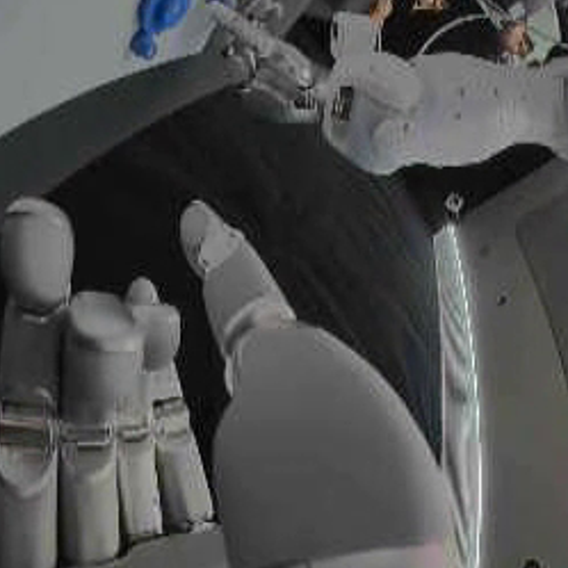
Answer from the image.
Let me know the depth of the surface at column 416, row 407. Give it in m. 1.348 metres
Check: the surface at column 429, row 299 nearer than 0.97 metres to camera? no
